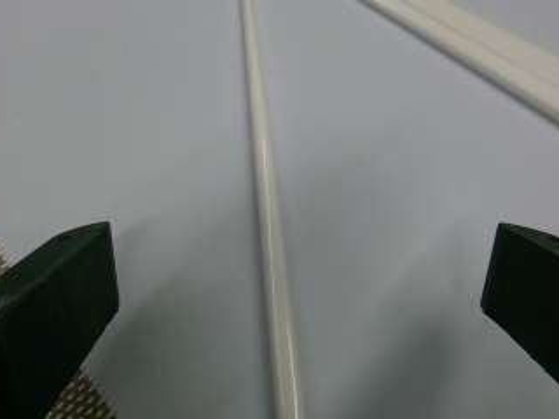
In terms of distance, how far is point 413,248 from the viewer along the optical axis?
121mm

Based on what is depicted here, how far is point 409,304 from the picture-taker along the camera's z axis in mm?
112

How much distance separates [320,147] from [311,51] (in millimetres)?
51

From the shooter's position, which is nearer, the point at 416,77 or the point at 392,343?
the point at 392,343

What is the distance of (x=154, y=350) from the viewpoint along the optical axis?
99mm

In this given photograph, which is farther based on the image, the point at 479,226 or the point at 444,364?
the point at 479,226

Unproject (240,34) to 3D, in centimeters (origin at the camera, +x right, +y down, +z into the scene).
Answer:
(-1.7, -7.6, 16.2)

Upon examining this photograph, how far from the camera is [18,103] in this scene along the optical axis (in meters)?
0.13

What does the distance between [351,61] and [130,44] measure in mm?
92

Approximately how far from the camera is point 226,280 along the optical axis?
11.0 centimetres

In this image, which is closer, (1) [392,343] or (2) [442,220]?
(1) [392,343]

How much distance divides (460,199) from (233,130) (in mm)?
83

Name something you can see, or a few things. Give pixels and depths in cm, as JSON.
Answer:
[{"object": "chopstick", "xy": [266, 201], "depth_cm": 12.3}]

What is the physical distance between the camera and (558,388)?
10.4 centimetres

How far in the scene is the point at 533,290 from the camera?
7.5cm

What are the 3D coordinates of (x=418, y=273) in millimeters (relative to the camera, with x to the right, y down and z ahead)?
(42, 19, 117)

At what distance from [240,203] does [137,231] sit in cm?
3.3

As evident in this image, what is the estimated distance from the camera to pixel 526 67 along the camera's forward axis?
16.4 cm
